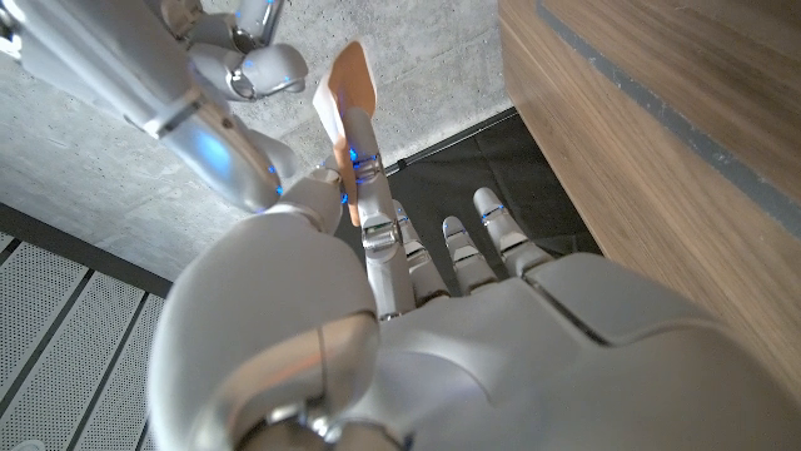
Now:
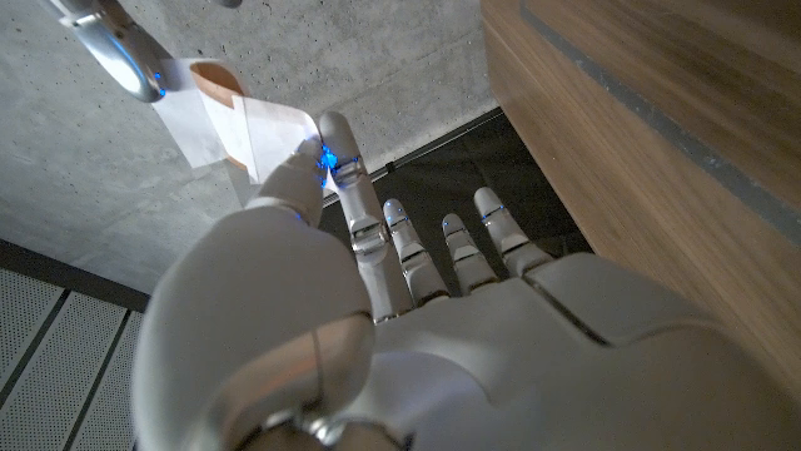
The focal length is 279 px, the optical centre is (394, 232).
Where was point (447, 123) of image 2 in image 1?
[460, 122]
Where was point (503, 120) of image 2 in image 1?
[517, 120]
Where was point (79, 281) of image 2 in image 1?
[102, 262]
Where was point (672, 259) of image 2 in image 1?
[680, 259]
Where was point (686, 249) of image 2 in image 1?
[693, 249]
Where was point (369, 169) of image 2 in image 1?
[384, 166]
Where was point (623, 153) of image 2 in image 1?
[634, 151]
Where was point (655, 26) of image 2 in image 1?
[667, 21]
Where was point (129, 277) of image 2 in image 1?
[148, 261]
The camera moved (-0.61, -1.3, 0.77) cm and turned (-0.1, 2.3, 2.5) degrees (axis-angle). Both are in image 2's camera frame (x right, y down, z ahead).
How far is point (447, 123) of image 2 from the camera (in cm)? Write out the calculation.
Match in image 1: (460, 122)
Lens distortion: small, but non-square pixels can throw off triangulation
Depth ≈ 78.9 cm
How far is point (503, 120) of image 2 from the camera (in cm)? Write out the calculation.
Match in image 1: (517, 120)
Lens distortion: small, but non-square pixels can throw off triangulation
Depth ≈ 72.8 cm
